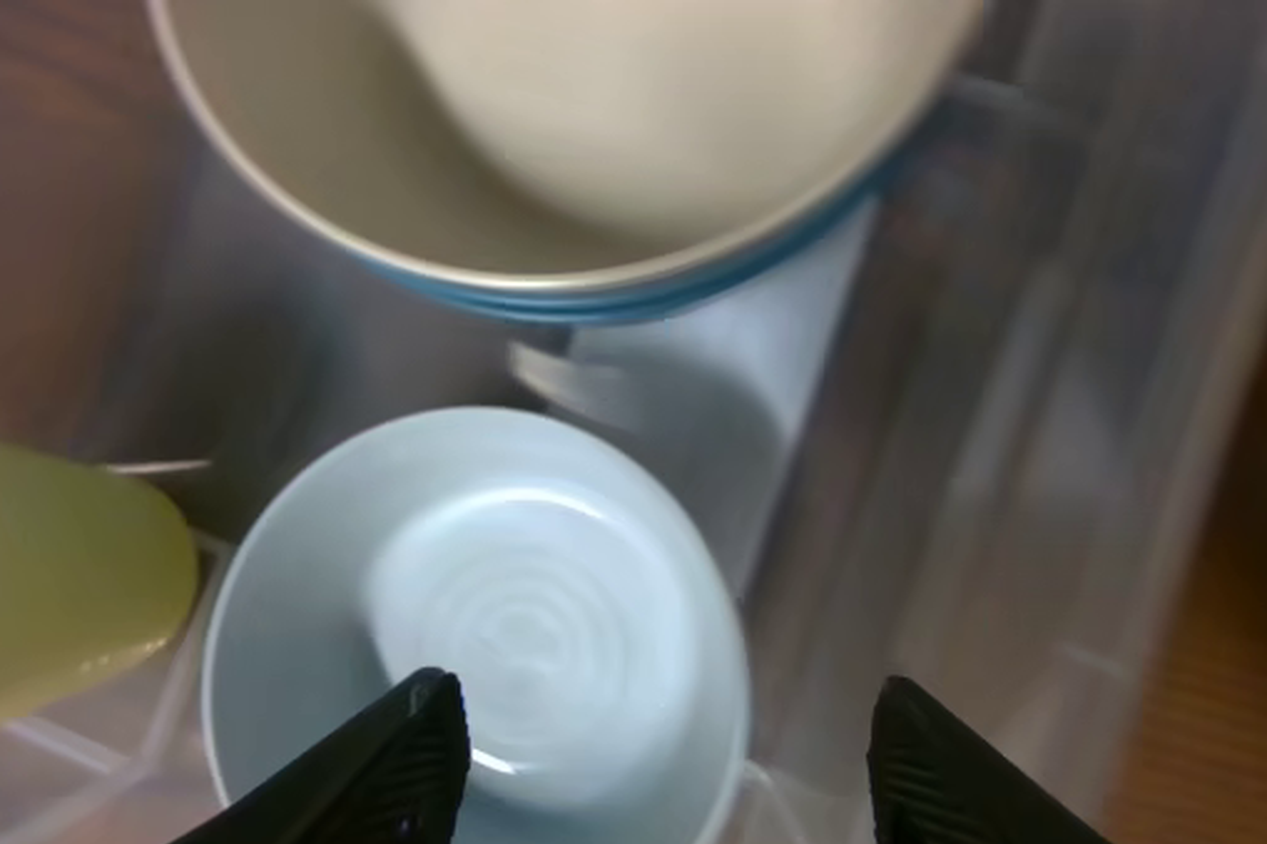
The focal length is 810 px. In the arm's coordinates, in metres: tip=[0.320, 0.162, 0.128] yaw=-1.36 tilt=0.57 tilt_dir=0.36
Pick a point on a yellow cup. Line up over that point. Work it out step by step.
Yellow cup: at (31, 548)
Spot straight below the gripper: (697, 650)
Gap right in the picture ~ -0.143 m
Gap up in the picture ~ 0.023 m
Picture right, in the arm's axes = (cos(yaw), sin(yaw)) = (cos(-1.36), sin(-1.36)) = (0.209, -0.978)
Picture up, in the arm's axes = (-sin(yaw), cos(yaw)) = (0.978, 0.209)
Move = gap right * picture right + gap up * picture up = -0.143 * (0.209, -0.978) + 0.023 * (0.978, 0.209) = (-0.007, 0.145) m
New position = tip + move = (0.320, 0.162) + (-0.007, 0.145) = (0.313, 0.307) m
Distance to move = sqrt((-0.007)**2 + 0.145**2) = 0.145 m
Lined up to begin with (within 0.02 m)? 0.145 >= 0.02, so no
